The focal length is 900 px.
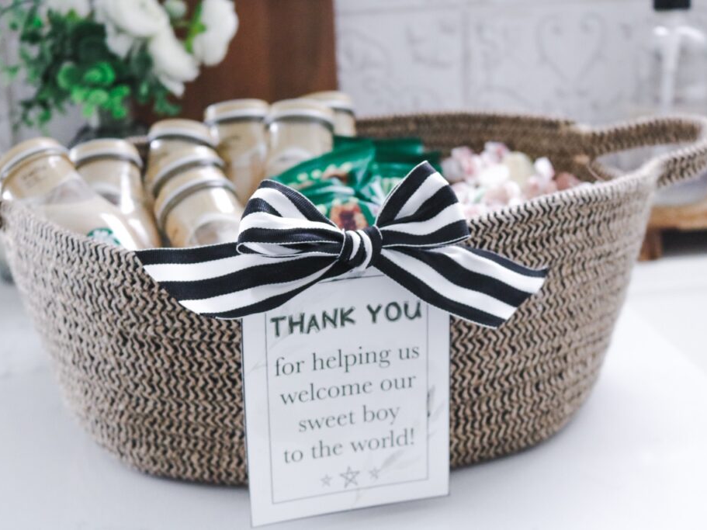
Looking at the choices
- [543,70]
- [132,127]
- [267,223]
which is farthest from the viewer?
[543,70]

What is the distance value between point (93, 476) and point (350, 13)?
0.66m

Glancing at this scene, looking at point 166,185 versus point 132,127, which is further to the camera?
point 132,127

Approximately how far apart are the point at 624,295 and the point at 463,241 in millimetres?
204

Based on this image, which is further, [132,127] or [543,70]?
[543,70]

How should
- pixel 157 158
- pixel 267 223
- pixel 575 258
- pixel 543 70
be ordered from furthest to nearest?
1. pixel 543 70
2. pixel 157 158
3. pixel 575 258
4. pixel 267 223

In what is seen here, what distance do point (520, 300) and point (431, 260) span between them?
6 cm

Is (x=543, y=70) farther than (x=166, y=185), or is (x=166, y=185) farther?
(x=543, y=70)

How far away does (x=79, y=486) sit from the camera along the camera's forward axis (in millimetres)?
617

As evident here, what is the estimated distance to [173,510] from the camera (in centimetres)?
58

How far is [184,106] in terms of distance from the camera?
1004 millimetres

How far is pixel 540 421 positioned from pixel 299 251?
0.80ft

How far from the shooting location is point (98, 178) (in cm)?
68

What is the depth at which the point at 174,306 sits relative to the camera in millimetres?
512

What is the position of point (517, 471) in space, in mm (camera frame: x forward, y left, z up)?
(616, -113, -142)

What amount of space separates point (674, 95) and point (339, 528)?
0.71 m

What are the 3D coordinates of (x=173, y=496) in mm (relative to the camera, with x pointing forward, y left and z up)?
(594, 119, -153)

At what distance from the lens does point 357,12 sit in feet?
3.52

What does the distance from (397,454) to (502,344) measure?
10 centimetres

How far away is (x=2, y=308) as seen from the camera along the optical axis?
37.4 inches

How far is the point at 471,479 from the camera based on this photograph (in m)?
0.61

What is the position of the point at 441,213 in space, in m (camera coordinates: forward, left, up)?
(0.50, -0.05, 0.03)

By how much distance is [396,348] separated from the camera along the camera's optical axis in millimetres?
529
